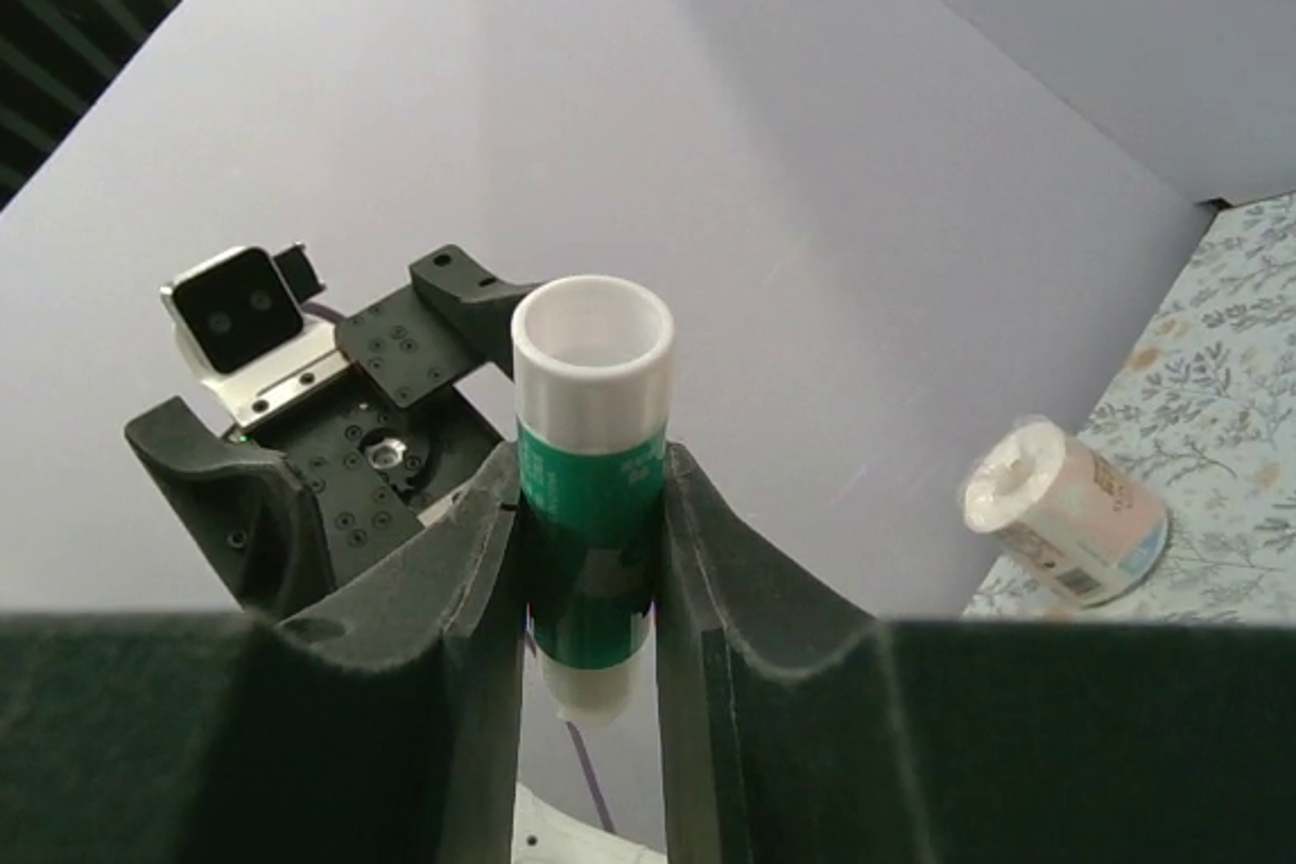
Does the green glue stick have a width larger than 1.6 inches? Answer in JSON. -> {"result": false}
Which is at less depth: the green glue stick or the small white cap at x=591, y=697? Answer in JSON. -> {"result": "green glue stick"}
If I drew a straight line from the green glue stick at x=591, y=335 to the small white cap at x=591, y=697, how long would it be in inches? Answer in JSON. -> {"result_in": 2.5}
